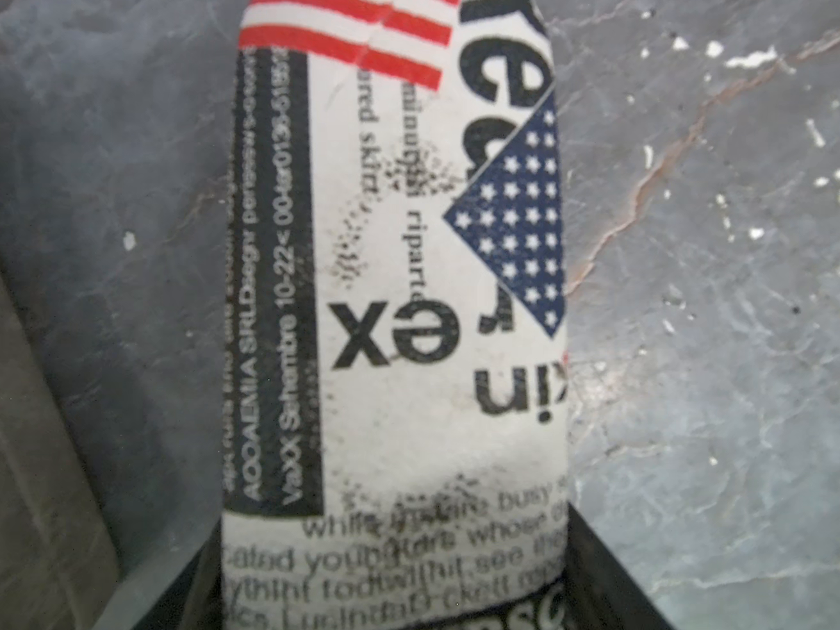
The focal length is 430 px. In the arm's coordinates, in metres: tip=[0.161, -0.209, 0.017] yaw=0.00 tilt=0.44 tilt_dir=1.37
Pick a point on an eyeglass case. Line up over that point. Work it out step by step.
Eyeglass case: at (394, 275)
Spot straight below the gripper: (401, 477)
Error right in the image ≈ -0.004 m
Error up in the image ≈ 0.049 m
Image right, in the arm's axes = (cos(yaw), sin(yaw)) = (cos(0.00), sin(0.00)) = (1.000, 0.000)
Image up, in the arm's axes = (-sin(yaw), cos(yaw)) = (0.000, 1.000)
Move = error right × image right + error up × image up = -0.004 × (1.000, 0.000) + 0.049 × (0.000, 1.000) = (-0.004, 0.049) m
Target = tip + move = (0.161, -0.209) + (-0.004, 0.049) = (0.157, -0.160) m
Distance to move = √((-0.004)² + 0.049²) = 0.049 m
Lined up to begin with (within 0.02 m)? 0.049 ≥ 0.02, so no
